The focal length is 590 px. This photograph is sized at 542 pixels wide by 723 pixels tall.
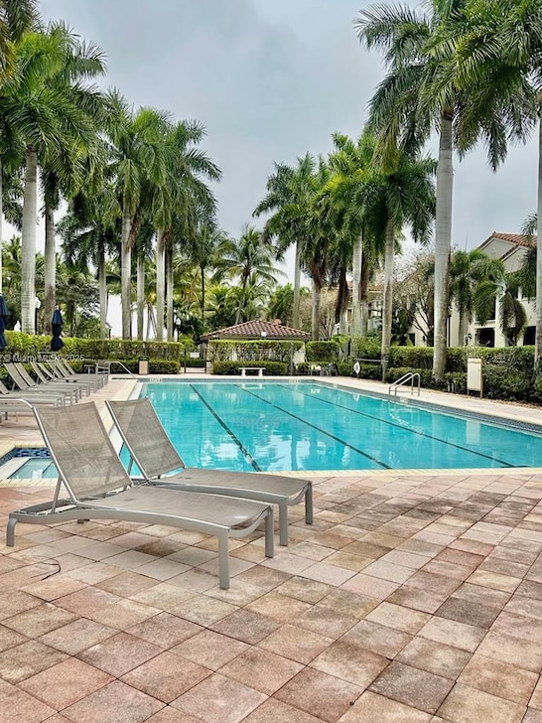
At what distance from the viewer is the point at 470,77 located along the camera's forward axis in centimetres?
1585

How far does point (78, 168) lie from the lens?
2134cm

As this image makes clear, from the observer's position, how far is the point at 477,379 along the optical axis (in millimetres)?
18512

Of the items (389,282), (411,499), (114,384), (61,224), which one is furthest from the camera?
(61,224)

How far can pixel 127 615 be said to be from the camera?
10.3 ft

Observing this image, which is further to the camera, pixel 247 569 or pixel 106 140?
pixel 106 140

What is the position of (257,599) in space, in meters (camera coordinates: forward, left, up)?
(3.35, 0.08, -1.35)

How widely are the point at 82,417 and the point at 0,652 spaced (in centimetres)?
207

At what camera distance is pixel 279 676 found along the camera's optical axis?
257 centimetres

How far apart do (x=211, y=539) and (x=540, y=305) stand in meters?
14.3

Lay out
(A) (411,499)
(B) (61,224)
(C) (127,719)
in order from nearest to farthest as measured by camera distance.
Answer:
(C) (127,719) < (A) (411,499) < (B) (61,224)

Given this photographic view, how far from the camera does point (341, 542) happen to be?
14.4 ft

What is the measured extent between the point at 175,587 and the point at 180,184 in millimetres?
30680

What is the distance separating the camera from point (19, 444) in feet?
26.5

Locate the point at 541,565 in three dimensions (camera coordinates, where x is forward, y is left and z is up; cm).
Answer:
(402, -184, -139)

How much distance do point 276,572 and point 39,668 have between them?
1568 mm

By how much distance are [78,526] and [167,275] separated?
34.0m

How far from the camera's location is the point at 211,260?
4673 centimetres

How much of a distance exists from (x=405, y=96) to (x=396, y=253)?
17.0 metres

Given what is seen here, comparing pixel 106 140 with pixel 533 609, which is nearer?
pixel 533 609

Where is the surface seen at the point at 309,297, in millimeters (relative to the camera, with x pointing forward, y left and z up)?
(54244, -3522, 5908)

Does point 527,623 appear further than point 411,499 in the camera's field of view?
No

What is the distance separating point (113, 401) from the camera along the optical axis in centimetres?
507
